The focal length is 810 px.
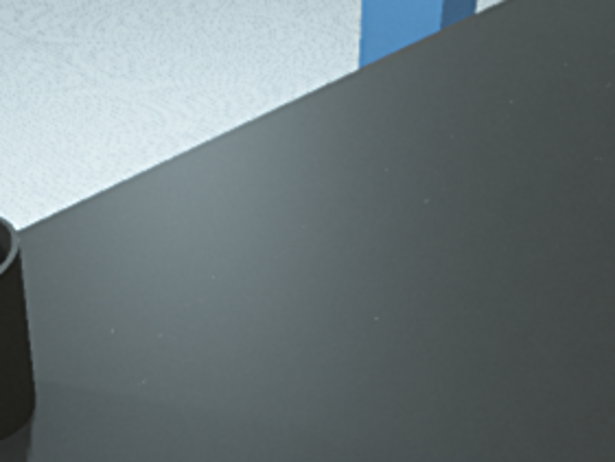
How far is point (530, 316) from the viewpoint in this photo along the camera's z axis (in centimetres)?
48.1

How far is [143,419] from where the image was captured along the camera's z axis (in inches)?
16.06

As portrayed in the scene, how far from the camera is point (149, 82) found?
9.131 ft

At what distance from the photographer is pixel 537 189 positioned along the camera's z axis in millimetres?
592
